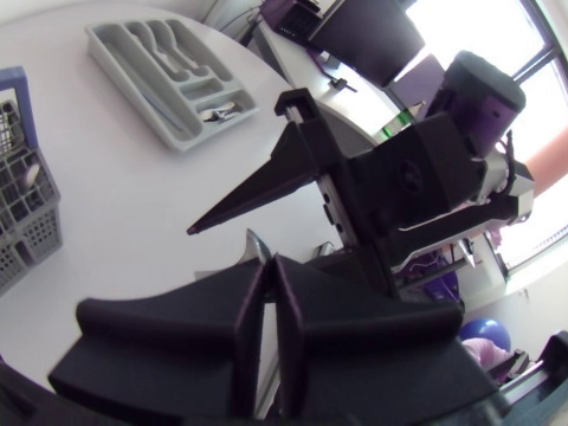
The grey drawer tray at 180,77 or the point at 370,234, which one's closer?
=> the point at 370,234
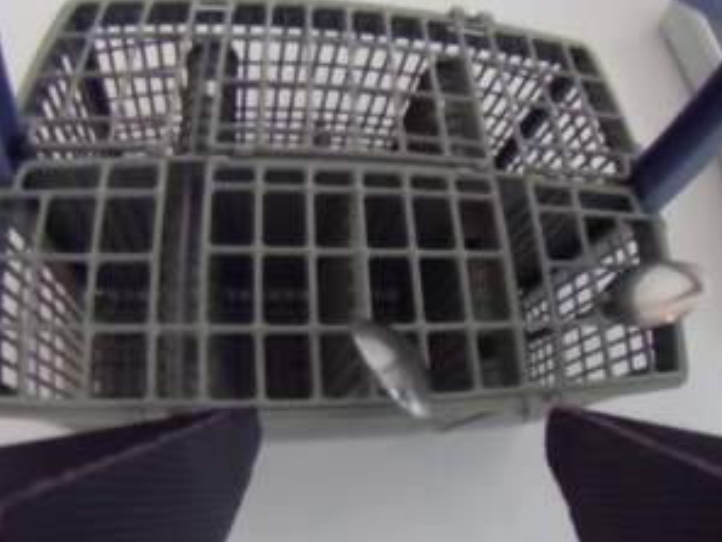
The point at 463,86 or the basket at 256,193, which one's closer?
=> the basket at 256,193
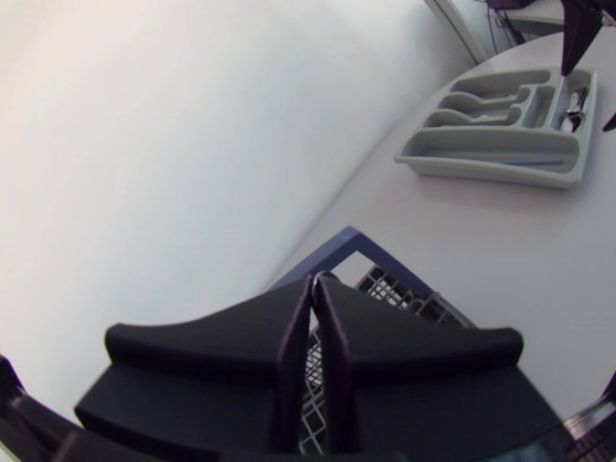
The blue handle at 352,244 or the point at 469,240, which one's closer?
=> the blue handle at 352,244
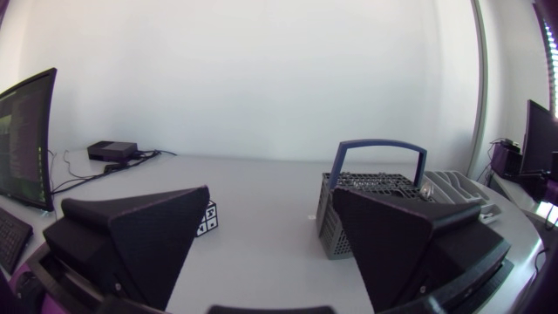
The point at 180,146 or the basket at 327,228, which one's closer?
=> the basket at 327,228
